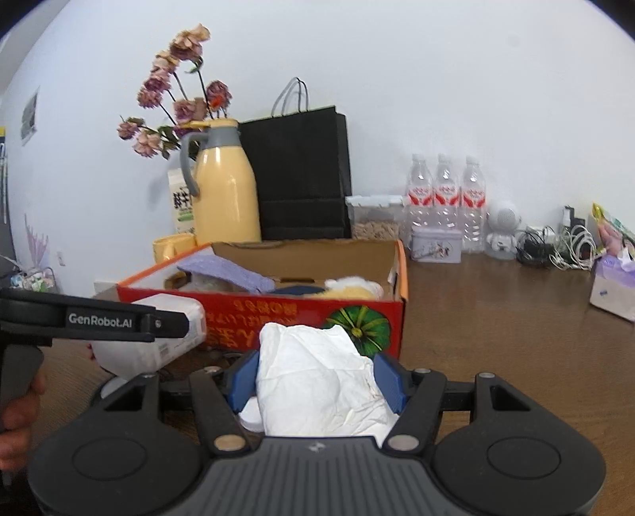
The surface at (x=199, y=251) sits 0.472 m from the camera.
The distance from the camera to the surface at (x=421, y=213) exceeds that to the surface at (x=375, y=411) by 0.508 m.
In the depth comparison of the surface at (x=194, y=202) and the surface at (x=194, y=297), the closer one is the surface at (x=194, y=297).
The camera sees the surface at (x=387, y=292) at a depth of 0.417 m.
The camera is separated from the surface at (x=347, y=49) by 0.566 m.
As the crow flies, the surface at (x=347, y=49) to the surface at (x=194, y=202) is 0.536 m.
